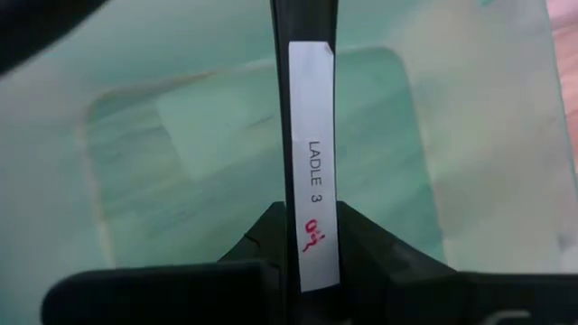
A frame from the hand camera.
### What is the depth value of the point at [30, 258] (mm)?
133 millimeters

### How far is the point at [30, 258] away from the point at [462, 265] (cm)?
23 centimeters

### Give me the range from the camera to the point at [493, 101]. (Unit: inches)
7 inches

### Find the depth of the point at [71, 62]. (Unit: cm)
14 centimeters

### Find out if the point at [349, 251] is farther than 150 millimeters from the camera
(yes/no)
No

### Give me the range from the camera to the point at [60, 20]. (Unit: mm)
138 millimeters

